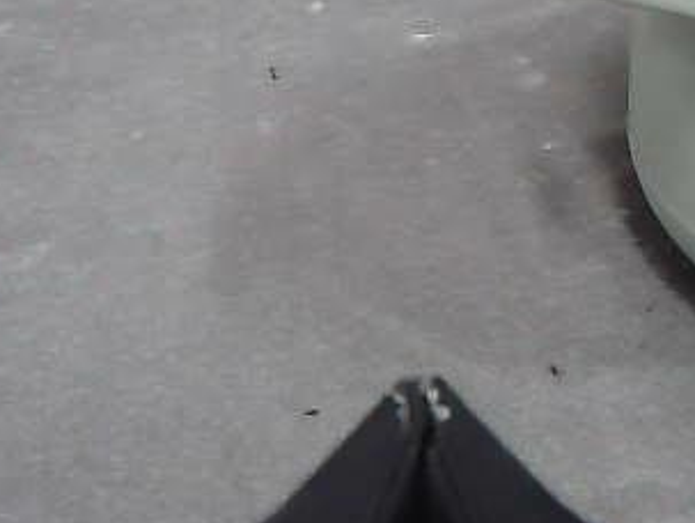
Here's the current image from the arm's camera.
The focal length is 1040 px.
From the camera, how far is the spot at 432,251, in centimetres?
37 centimetres
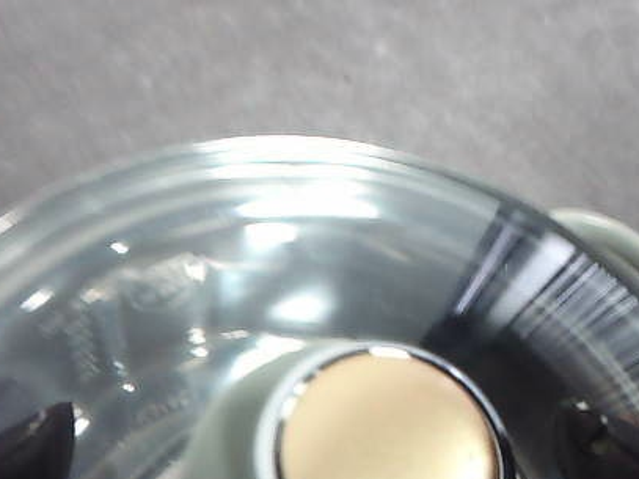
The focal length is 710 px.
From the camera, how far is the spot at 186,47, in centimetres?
45 centimetres
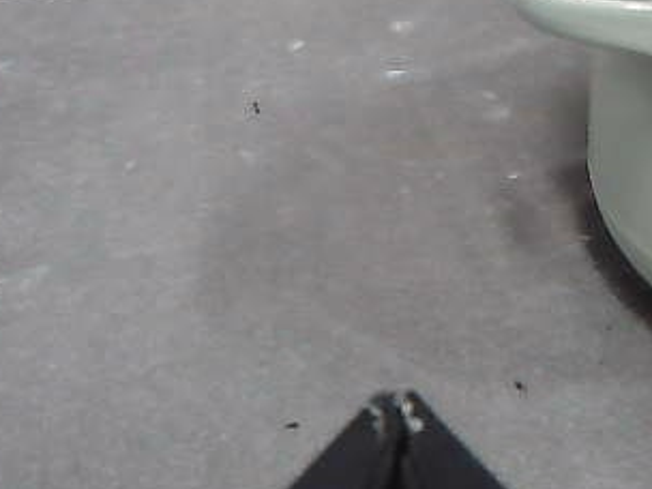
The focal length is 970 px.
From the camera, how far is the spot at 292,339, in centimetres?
35 centimetres
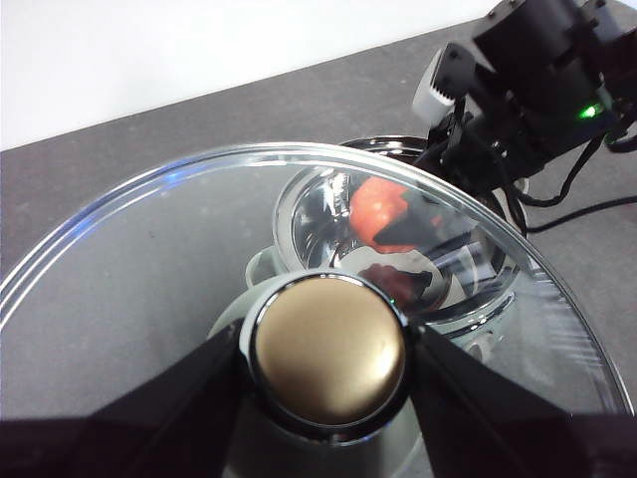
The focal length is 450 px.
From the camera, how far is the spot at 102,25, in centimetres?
69 centimetres
